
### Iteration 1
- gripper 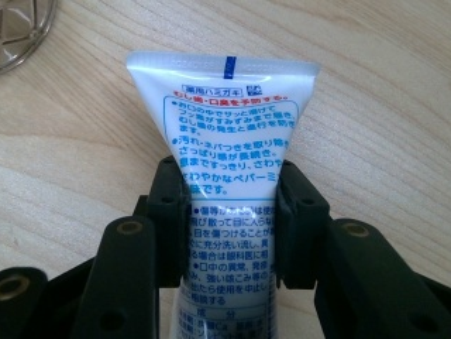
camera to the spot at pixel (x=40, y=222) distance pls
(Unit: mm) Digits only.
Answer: 115
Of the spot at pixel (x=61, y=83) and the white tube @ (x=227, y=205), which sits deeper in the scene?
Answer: spot at pixel (x=61, y=83)
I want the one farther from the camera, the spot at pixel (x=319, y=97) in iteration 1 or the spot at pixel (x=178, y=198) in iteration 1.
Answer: spot at pixel (x=319, y=97) in iteration 1

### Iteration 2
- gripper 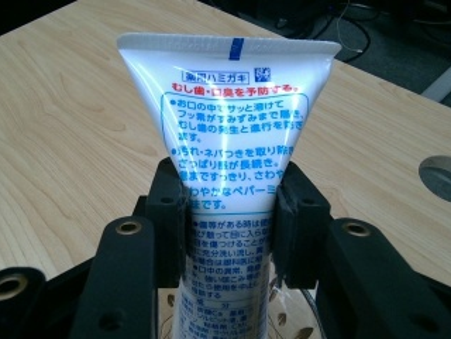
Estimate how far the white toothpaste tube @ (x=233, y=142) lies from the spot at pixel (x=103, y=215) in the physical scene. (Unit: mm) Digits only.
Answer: 200
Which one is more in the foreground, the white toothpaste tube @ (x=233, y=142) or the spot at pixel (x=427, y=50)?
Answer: white toothpaste tube @ (x=233, y=142)
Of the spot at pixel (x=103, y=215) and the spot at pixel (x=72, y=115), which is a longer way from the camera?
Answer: spot at pixel (x=72, y=115)

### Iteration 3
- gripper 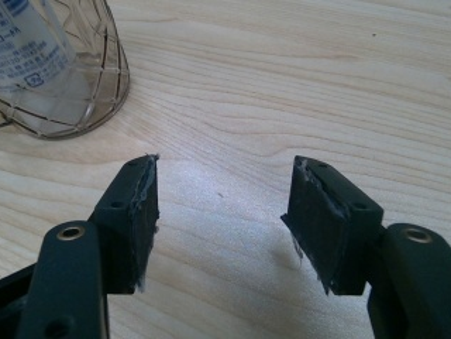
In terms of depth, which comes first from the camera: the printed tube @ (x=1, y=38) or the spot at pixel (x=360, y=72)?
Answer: printed tube @ (x=1, y=38)
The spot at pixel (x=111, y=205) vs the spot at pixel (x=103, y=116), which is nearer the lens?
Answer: spot at pixel (x=111, y=205)

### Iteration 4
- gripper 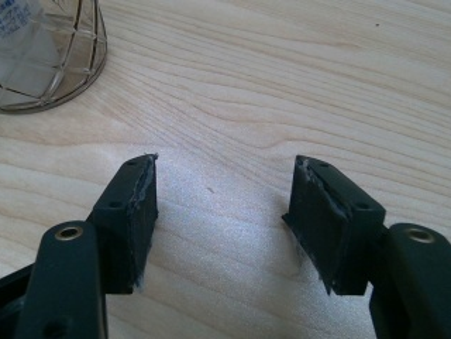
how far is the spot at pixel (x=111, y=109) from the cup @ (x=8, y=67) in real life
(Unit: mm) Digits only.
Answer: 40
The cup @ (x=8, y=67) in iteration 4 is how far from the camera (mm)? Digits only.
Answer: 106
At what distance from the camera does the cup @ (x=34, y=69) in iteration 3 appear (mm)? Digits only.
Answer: 116
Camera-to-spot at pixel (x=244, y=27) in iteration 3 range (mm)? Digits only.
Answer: 192
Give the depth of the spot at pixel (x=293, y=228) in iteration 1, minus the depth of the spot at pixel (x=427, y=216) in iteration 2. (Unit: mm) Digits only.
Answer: -173
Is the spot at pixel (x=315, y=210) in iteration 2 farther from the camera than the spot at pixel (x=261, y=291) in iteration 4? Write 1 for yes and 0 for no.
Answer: 0
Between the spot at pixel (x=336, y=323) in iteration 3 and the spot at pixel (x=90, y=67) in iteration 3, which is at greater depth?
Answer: spot at pixel (x=90, y=67) in iteration 3
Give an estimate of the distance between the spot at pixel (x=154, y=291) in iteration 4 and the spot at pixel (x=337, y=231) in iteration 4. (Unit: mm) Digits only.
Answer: 58
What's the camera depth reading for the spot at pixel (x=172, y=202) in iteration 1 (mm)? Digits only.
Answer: 75
